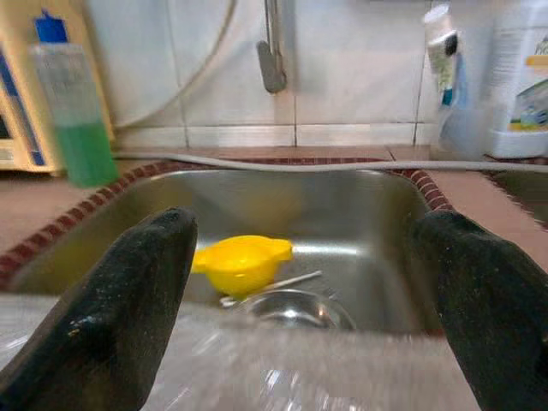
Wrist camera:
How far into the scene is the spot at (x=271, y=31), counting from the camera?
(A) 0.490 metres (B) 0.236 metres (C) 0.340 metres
(A)
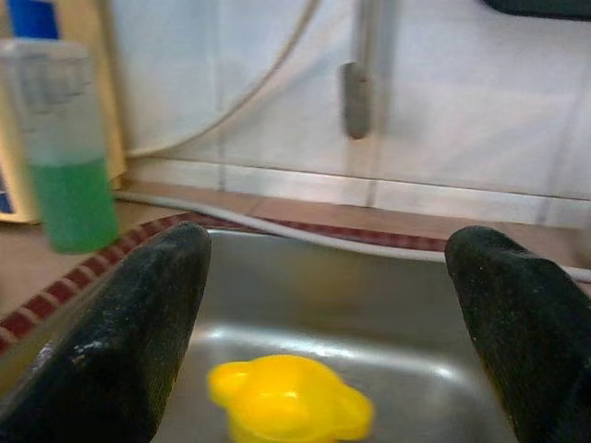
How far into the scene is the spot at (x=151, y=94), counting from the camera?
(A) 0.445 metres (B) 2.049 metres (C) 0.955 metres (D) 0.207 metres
(A)
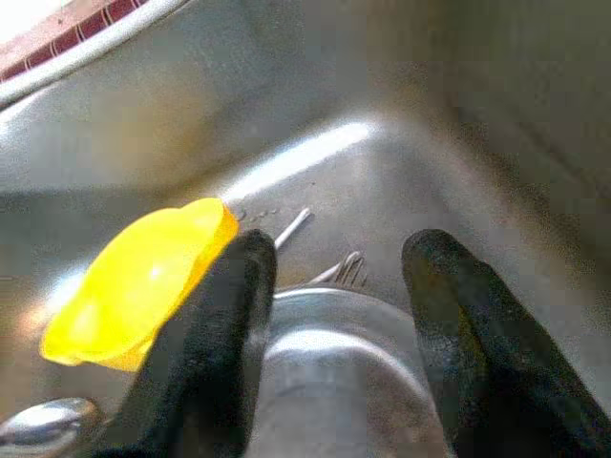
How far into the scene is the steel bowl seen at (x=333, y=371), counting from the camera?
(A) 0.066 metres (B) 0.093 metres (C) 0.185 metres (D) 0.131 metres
(C)
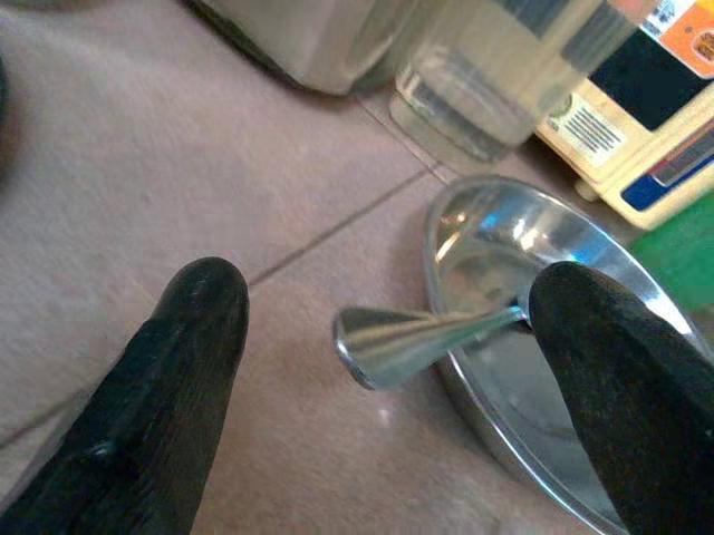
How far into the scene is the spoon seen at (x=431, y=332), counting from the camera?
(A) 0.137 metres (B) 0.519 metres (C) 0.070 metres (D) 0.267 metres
(A)
